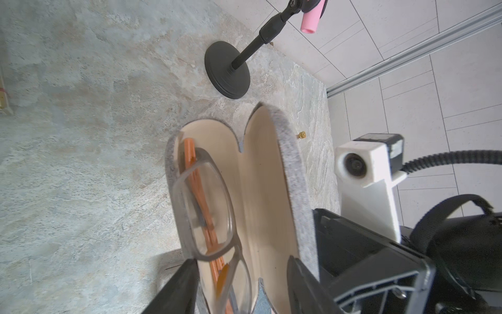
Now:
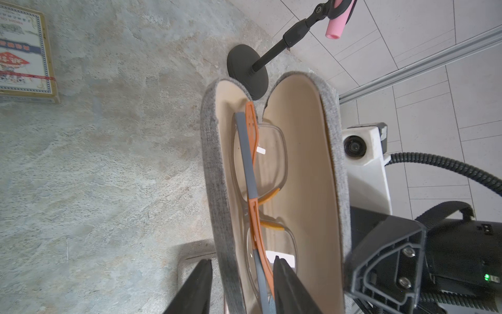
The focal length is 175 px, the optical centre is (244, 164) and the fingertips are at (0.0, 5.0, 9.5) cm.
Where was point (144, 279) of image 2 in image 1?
[121, 294]
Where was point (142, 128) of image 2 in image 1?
[111, 136]
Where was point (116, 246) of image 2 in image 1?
[87, 262]
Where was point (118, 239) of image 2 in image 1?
[88, 255]
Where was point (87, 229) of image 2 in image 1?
[53, 248]
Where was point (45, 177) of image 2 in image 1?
[1, 197]
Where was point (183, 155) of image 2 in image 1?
[159, 161]
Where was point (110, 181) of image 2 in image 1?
[77, 195]
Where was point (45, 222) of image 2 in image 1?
[2, 244]
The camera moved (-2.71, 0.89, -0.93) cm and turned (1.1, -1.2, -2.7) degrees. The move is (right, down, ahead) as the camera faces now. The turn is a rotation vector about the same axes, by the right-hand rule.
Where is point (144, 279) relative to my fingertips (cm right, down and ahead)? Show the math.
In image 1: (121, 294)
Lens distortion: small
Corrected for the turn = (121, 294) rotated by (-1.1, 1.2, 2.7) degrees = (119, 291)
Parallax in x = 119 - 144 = -25 px
Pixels from centre = 119 - 244 = -125 px
Depth = (focal length * move right - pixels from centre * move ahead) / parallax = (175 * (-2.71) - (-125) * (-0.93)) / (-25) = (-474.25 - 116.25) / (-25) = -590.5 / (-25) = 23.6 cm
Right of the camera ≈ -13.4 cm
Down from the camera ≈ 14.5 cm
From the fingertips = (right, down, depth) - fingertips = (-13.4, 14.5, 23.6) - (0.0, 5.0, 9.5) = (-13.4, 9.5, 14.1) cm
Would closing now pinch that exact spot? no
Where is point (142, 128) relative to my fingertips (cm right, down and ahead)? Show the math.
In image 1: (111, 136)
Lens distortion: small
Corrected for the turn = (111, 136) rotated by (-1.1, 1.2, 2.7) degrees = (118, 134)
Parallax in x = 118 - 142 = -24 px
Pixels from centre = 118 - 244 = -126 px
Depth = (focal length * move right - pixels from centre * move ahead) / parallax = (175 * (-2.71) - (-126) * (-0.93)) / (-24) = (-474.25 - 117.18) / (-24) = -591.43 / (-24) = 24.6 cm
Right of the camera ≈ -14.2 cm
Down from the camera ≈ -4.8 cm
From the fingertips = (right, down, depth) - fingertips = (-14.2, -4.8, 24.6) - (0.0, 5.0, 9.5) = (-14.2, -9.8, 15.1) cm
Would closing now pinch that exact spot? no
